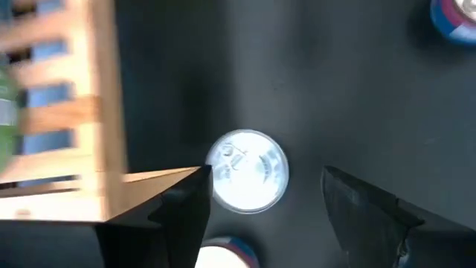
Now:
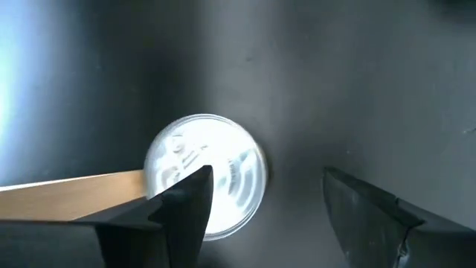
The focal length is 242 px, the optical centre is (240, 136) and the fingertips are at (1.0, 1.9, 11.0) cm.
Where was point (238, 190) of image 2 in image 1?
[270, 181]
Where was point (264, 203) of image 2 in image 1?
[287, 192]
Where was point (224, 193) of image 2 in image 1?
[261, 182]
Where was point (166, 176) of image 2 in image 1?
[220, 172]
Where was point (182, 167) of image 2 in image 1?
[230, 165]
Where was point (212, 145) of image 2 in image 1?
[251, 150]
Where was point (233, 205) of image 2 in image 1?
[266, 190]
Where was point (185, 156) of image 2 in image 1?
[233, 158]
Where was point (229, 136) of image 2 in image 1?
[263, 144]
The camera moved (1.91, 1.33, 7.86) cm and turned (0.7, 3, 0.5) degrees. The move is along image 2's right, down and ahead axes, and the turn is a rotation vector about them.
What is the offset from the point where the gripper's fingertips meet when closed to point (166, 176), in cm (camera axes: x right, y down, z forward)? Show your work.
In image 1: (220, 172)
Lens distortion: small
With the camera's turn undone = (220, 172) rotated by (-0.7, -3, -0.5) degrees = (207, 175)
Shift in x = 207 - 166 = 41 px
Pixels from centre = 207 - 240 = -33 px
Depth = (focal length * move right - pixels from centre * move ahead) / shift = (242 * 1.91 - (-33) * 7.86) / 41 = (462.22 - (-259.38)) / 41 = 721.6 / 41 = 17.6 cm
Right of the camera = (x - centre x) * depth / focal length = (166 - 240) * 17.6 / 242 = -5.4 cm
Down from the camera = (y - centre y) * depth / focal length = (176 - 136) * 17.6 / 242 = 2.9 cm
From the fingertips = (right, down, depth) - fingertips = (-5.4, 2.9, 17.6) - (1.0, 1.9, 11.0) = (-6.4, 1.0, 6.6) cm
Between the fingers? no
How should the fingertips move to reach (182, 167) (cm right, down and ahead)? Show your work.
In image 1: (230, 165)
Lens distortion: small
With the camera's turn undone = (230, 165) rotated by (-0.7, -3, -0.5) degrees = (218, 168)
Shift in x = 218 - 182 = 36 px
Pixels from centre = 218 - 240 = -22 px
Depth = (focal length * move right - pixels from centre * move ahead) / shift = (242 * 1.91 - (-22) * 7.86) / 36 = (462.22 - (-172.92)) / 36 = 635.14 / 36 = 17.6 cm
Right of the camera = (x - centre x) * depth / focal length = (182 - 240) * 17.6 / 242 = -4.2 cm
Down from the camera = (y - centre y) * depth / focal length = (167 - 136) * 17.6 / 242 = 2.3 cm
From the fingertips = (right, down, depth) - fingertips = (-4.2, 2.3, 17.6) - (1.0, 1.9, 11.0) = (-5.2, 0.4, 6.6) cm
Between the fingers? no
